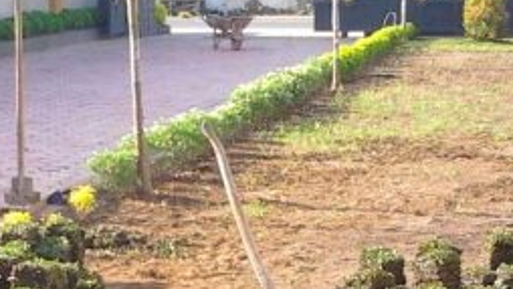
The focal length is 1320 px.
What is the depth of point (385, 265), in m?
6.348
